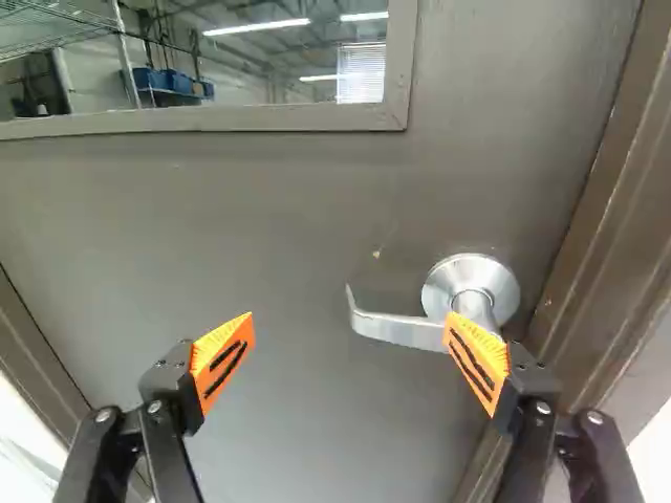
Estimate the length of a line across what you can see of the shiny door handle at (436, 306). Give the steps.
Real size ≈ 15.6 cm
Endpoints: (352, 327), (518, 286)
Size in the image = √((518 − 352)² + (327 − 286)²) = 171 px
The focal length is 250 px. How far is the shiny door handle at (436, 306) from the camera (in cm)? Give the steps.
Distance from the camera = focal length × real size ÷ size in the image = 250 × 15.6 ÷ 171 = 22.8 cm
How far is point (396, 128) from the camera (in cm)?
20.2
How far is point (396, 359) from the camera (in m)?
0.315
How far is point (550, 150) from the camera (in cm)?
18.4
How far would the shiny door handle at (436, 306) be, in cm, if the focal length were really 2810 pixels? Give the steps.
Distance from the camera = focal length × real size ÷ size in the image = 2810 × 15.6 ÷ 171 = 256.4 cm
